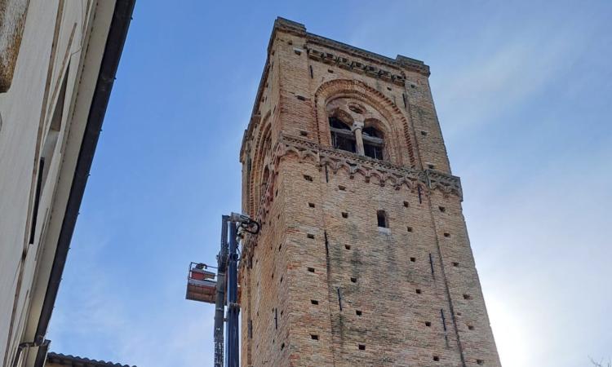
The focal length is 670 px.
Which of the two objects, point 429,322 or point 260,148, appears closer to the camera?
point 429,322

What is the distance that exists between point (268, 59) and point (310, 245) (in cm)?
841

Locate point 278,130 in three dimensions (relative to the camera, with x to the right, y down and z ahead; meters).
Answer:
(-0.75, -1.46, 18.23)

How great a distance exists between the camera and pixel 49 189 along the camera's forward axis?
281 inches

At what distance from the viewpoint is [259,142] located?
71.9ft

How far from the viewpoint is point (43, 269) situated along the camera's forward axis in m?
9.00

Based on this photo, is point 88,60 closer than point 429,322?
Yes

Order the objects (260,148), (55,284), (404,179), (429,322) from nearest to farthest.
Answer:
(55,284) < (429,322) < (404,179) < (260,148)

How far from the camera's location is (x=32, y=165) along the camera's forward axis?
14.0ft

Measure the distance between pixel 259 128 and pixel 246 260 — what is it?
183 inches

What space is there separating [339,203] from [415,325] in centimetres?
363

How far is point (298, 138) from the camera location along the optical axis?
698 inches

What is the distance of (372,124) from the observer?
20516 mm

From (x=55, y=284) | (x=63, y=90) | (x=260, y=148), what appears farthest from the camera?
(x=260, y=148)

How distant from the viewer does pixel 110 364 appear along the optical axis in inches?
500

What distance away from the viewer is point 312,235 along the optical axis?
15.7 meters

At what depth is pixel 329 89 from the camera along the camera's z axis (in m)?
20.4

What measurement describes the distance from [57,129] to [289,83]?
13.5m

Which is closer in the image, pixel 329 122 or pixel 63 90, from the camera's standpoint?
pixel 63 90

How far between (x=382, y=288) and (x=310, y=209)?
259 cm

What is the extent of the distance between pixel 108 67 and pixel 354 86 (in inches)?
560

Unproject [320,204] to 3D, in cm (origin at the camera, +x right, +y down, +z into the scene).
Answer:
(35, 51, 1639)

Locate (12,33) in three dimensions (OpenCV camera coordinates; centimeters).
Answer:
(-113, -58, 256)
